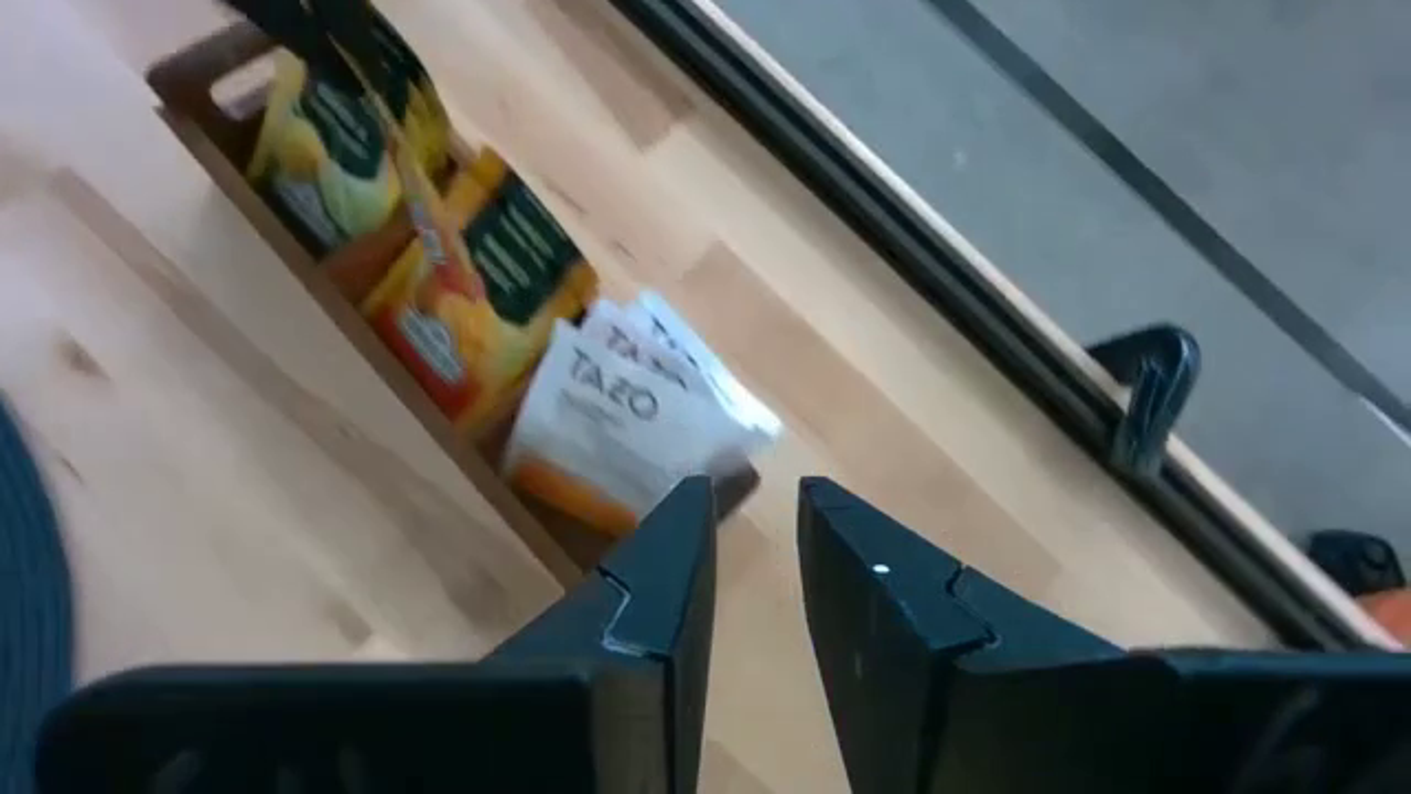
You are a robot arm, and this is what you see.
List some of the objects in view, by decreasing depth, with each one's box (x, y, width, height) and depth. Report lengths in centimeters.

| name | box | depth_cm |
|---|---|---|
| black clamp | [1087, 324, 115, 152] | 34.1 |
| brown wooden box | [148, 22, 610, 562] | 26.7 |
| yellow seasoning packet | [362, 148, 235, 282] | 26.6 |
| yellow seasoning packet | [247, 13, 203, 241] | 26.2 |
| white taco seasoning packet | [505, 320, 247, 214] | 25.5 |

